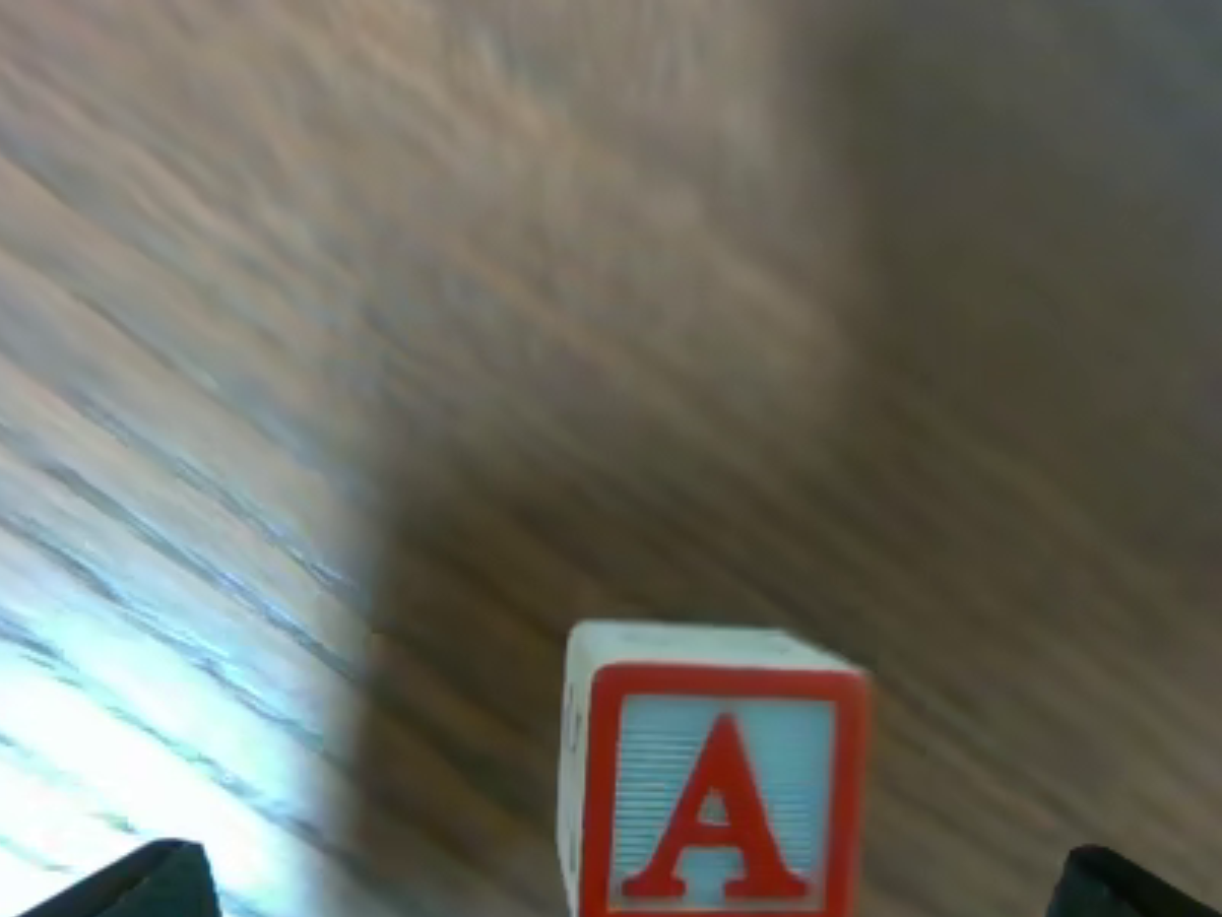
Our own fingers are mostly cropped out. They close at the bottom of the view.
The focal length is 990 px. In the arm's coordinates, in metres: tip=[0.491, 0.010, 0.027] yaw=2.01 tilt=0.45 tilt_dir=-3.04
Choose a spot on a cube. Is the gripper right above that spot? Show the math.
Cube: pixel (714, 824)
Where the gripper would land: (605, 880)
Gap right in the image ≈ 0.011 m
Gap up in the image ≈ 0.006 m
Image right, in the arm's axes = (cos(yaw), sin(yaw)) = (cos(2.01), sin(2.01)) = (-0.425, 0.905)
Image up, in the arm's axes = (-sin(yaw), cos(yaw)) = (-0.905, -0.425)
Move = gap right * image right + gap up * image up = 0.011 * (-0.425, 0.905) + 0.006 * (-0.905, -0.425) = (-0.010, 0.007) m
New position = tip + move = (0.491, 0.010) + (-0.010, 0.007) = (0.481, 0.017) m
Length of the move = sqrt((-0.010)^2 + 0.007^2) = 0.012 m
Lined up (within 0.02 m)? 0.012 < 0.02, so yes
